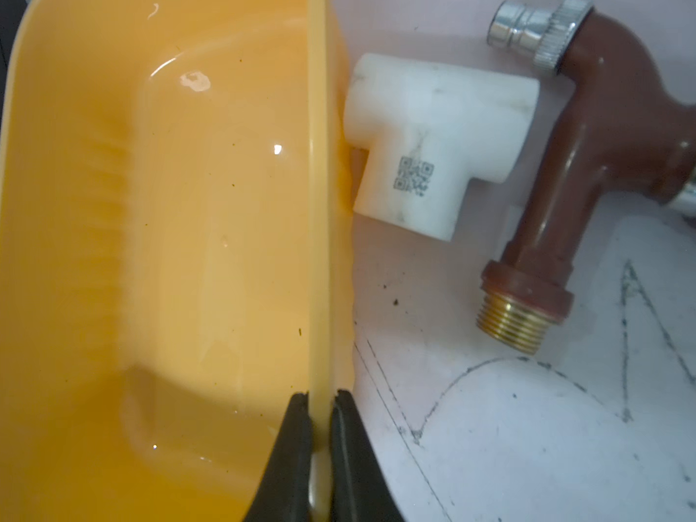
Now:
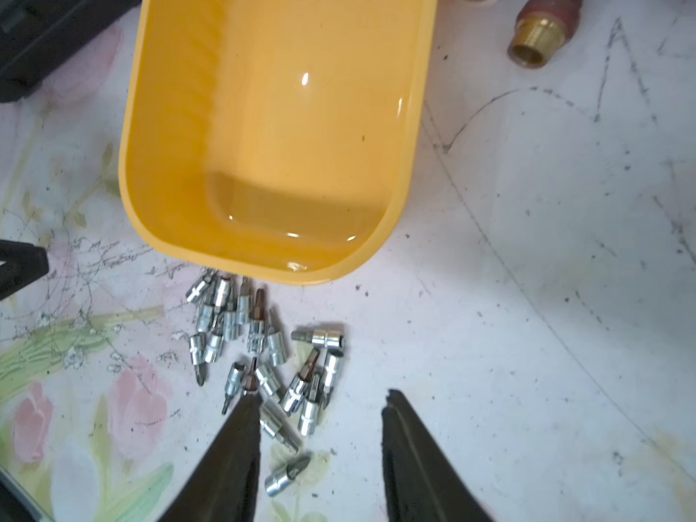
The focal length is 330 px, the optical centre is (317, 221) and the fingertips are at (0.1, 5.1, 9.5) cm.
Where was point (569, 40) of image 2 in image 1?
[561, 322]
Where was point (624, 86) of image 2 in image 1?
[659, 368]
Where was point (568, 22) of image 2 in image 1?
[555, 309]
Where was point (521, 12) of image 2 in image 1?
[484, 281]
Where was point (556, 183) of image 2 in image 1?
[584, 514]
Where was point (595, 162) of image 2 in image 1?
[639, 487]
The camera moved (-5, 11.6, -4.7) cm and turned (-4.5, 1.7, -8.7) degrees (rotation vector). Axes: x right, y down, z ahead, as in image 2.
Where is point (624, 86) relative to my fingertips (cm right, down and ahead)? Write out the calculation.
Same point in image 1: (659, 368)
Lens distortion: small
Corrected for the turn = (659, 368) rotated by (4.5, -1.7, 8.7) degrees = (605, 380)
Shift in y = 380 − 86 = 294 px
Pixels from centre = 380 − 221 = 159 px
Depth = (focal length × move down − pixels from centre × move ahead) / shift = (330 × 11.6 − 159 × (-4.7)) / 294 = (3828 − (-747.3)) / 294 = 4575.3 / 294 = 15.6 cm
Right of the camera ≈ 14.6 cm
Down from the camera ≈ -6.0 cm
Offset = (right, down, depth) − fingertips = (14.6, -6.0, 15.6) − (0.1, 5.1, 9.5) = (14.5, -11.1, 6.1) cm
Between the fingers? no
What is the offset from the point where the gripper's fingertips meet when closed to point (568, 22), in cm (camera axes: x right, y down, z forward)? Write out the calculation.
Same point in image 1: (555, 309)
Lens distortion: small
Corrected for the turn = (555, 309) rotated by (4.5, -1.7, 8.7) degrees = (522, 313)
Shift in y = 313 − 22 = 291 px
Pixels from centre = 313 − 221 = 92 px
Depth = (focal length × move down − pixels from centre × move ahead) / shift = (330 × 11.6 − 92 × (-4.7)) / 291 = (3828 − (-432.4)) / 291 = 4260.4 / 291 = 14.6 cm
Right of the camera ≈ 11.2 cm
Down from the camera ≈ -8.2 cm
Offset = (right, down, depth) − fingertips = (11.2, -8.2, 14.6) − (0.1, 5.1, 9.5) = (11.1, -13.3, 5.1) cm
Between the fingers? no
